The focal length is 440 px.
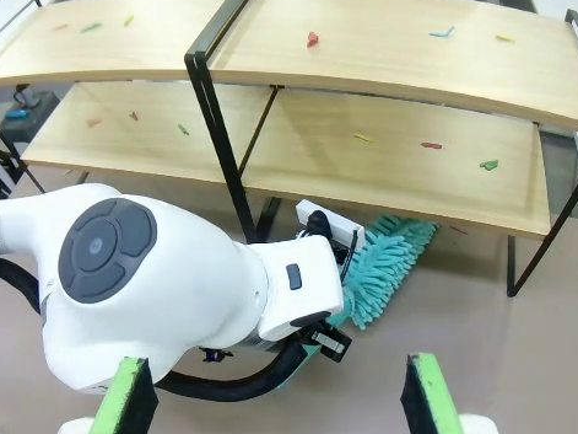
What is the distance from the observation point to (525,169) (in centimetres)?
53.0

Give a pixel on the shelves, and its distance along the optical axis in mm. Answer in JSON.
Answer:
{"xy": [394, 52], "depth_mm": 402}

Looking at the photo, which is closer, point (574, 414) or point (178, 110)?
point (574, 414)

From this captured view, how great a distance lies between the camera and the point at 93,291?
0.241m

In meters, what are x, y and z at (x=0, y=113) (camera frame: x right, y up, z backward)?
(-1.563, 0.589, -2.017)

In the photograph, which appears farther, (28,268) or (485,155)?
(28,268)

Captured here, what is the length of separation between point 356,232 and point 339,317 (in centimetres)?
16.6

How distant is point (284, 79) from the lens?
1.330ft

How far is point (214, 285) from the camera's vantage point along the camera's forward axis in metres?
0.279

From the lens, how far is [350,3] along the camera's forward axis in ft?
1.515

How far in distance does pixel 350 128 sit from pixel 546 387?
18.17 inches

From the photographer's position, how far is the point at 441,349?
574 mm

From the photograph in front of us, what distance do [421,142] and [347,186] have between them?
126 millimetres

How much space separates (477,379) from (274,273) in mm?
380

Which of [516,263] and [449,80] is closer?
[449,80]

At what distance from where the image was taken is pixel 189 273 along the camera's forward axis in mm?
260

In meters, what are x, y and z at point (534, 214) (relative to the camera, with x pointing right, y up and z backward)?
(0.303, 0.007, -0.491)

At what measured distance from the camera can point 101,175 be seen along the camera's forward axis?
83.6 centimetres
